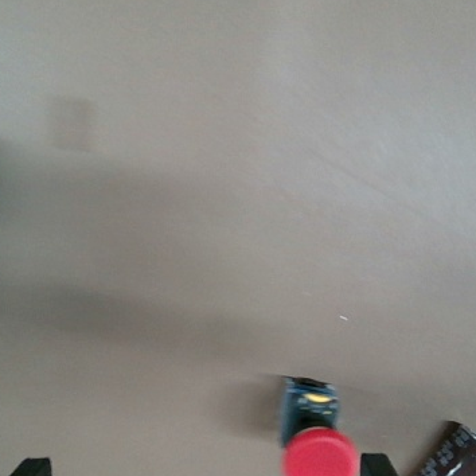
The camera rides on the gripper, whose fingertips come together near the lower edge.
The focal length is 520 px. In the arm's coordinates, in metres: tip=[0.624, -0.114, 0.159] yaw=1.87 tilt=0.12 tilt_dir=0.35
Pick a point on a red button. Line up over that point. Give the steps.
Red button: pixel (320, 459)
Going straight down, the gripper lands at: (223, 316)
Offset right in the picture ≈ 0.049 m
Offset up in the picture ≈ -0.053 m
Picture right, in the arm's axes = (cos(yaw), sin(yaw)) = (cos(1.87), sin(1.87)) = (-0.295, 0.956)
Picture up, in the arm's axes = (-sin(yaw), cos(yaw)) = (-0.956, -0.295)
Move = offset right · picture right + offset up · picture up = 0.049 · (-0.295, 0.956) + (-0.053) · (-0.956, -0.295) = (0.036, 0.062) m
Goal = tip + move = (0.624, -0.114) + (0.036, 0.062) = (0.660, -0.052) m
Distance to move = √(0.036² + 0.062²) = 0.072 m
Lined up before the move (within 0.02 m)? 0.072 ≥ 0.02, so no
